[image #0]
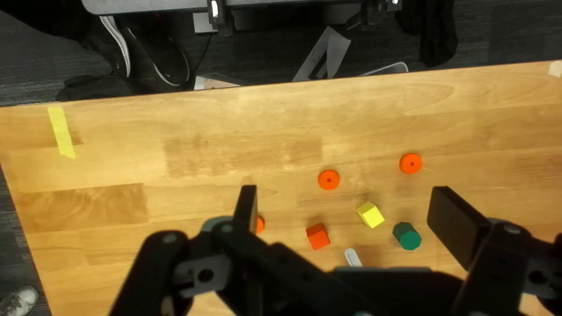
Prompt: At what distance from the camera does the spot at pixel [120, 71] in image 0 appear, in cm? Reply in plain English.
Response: 116.9 cm from the camera.

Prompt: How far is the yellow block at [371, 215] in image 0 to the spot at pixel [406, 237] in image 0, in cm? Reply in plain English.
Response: About 7.5 cm.

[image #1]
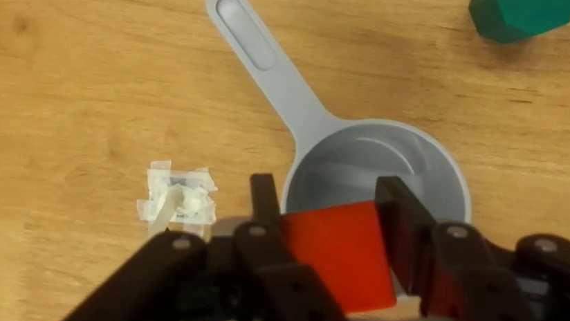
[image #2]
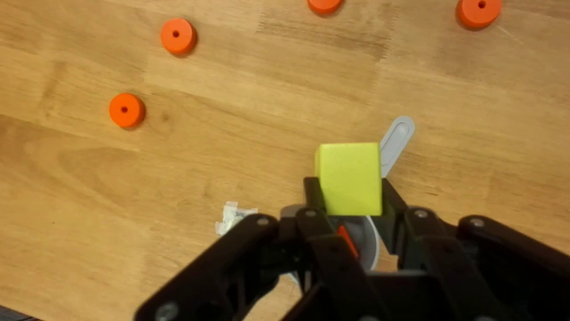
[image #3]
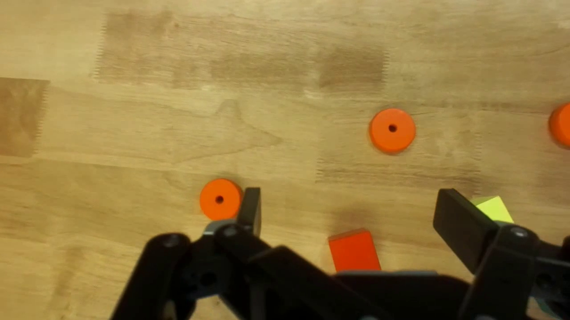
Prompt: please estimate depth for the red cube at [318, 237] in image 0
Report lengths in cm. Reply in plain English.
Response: Close to 57.1 cm.

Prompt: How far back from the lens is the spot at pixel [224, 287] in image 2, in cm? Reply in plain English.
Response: The spot at pixel [224, 287] in image 2 sits about 9.1 cm away.

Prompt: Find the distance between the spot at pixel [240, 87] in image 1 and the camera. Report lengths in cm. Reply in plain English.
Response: Around 29.2 cm.

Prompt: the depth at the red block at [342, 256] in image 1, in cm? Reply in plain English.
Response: Somewhere near 15.3 cm.

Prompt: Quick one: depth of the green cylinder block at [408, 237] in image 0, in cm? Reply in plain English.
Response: 57.0 cm from the camera.

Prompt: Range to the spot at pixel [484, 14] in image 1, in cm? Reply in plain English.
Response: Approximately 26.6 cm.

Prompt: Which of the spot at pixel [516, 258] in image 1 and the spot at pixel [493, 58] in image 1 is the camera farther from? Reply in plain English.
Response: The spot at pixel [493, 58] in image 1 is further.

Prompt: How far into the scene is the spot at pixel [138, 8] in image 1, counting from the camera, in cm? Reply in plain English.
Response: Roughly 28.7 cm from the viewpoint.

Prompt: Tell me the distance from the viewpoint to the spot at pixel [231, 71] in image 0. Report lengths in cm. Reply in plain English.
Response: Its depth is about 125.3 cm.

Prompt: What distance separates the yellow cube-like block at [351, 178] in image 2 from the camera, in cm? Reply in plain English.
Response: 15.4 cm or so.

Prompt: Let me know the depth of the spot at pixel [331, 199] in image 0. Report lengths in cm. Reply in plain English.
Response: Roughly 58.5 cm from the viewpoint.

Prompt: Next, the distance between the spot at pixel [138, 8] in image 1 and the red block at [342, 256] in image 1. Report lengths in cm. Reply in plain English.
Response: About 20.5 cm.

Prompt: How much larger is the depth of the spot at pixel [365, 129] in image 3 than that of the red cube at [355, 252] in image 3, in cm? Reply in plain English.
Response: 3.9 cm more distance.

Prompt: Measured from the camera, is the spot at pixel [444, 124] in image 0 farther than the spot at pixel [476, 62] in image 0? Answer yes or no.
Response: No.

